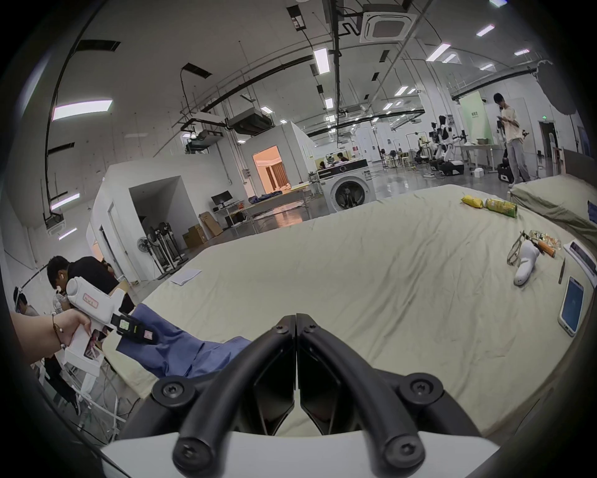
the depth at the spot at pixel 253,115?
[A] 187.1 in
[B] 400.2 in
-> [A] 187.1 in
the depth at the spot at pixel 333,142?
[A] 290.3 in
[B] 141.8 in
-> [A] 290.3 in
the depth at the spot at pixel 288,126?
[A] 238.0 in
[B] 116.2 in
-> [A] 238.0 in
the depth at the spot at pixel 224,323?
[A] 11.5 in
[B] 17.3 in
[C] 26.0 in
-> [B] 17.3 in
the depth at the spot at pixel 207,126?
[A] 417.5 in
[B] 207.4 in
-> [B] 207.4 in
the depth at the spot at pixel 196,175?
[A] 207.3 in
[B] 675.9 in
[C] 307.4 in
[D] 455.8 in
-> [A] 207.3 in
